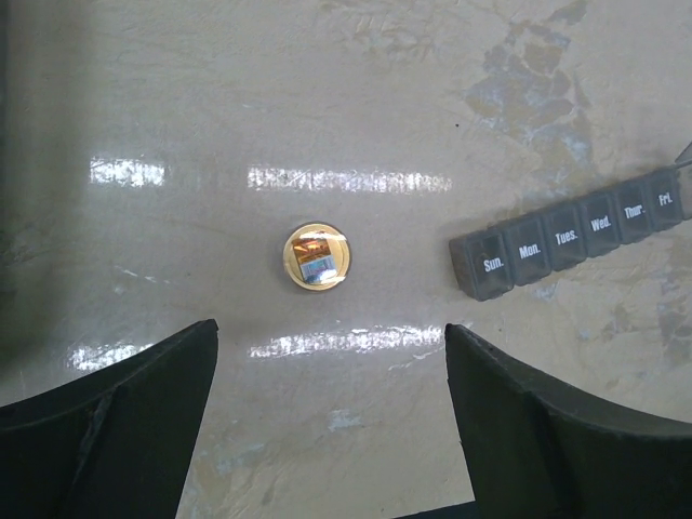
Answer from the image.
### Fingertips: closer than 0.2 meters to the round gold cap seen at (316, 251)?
Yes

